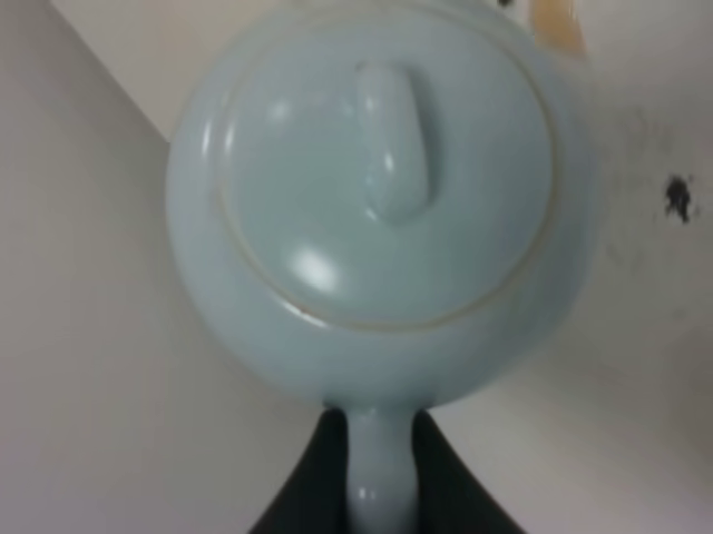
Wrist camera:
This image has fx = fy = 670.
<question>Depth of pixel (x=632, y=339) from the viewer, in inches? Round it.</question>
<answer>roughly 8 inches</answer>
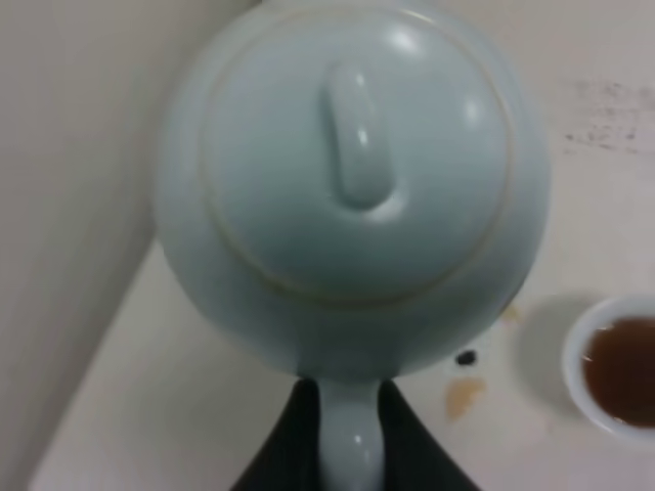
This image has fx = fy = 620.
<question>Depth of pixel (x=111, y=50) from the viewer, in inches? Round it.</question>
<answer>roughly 15 inches</answer>
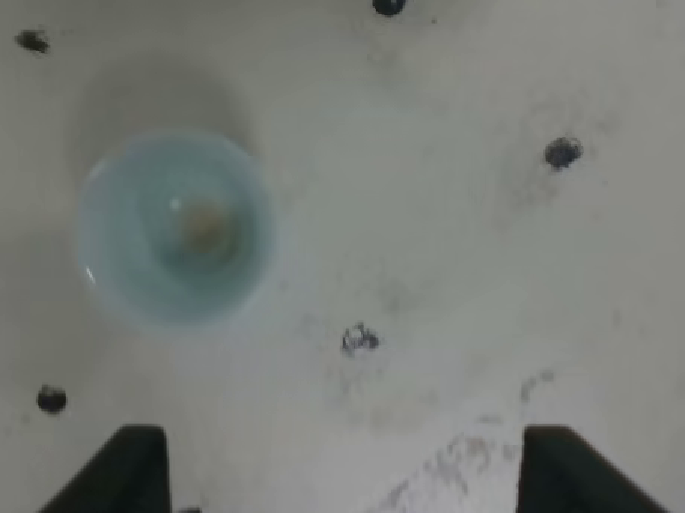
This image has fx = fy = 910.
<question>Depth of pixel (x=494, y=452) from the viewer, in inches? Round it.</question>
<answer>roughly 12 inches</answer>
